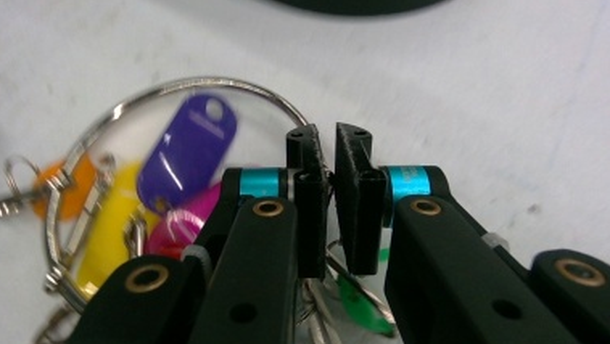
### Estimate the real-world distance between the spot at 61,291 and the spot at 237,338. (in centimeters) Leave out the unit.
9.3

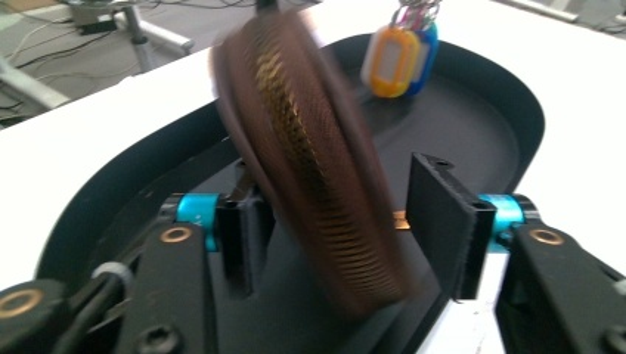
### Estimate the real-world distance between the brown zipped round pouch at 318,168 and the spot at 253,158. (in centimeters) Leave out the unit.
2.0

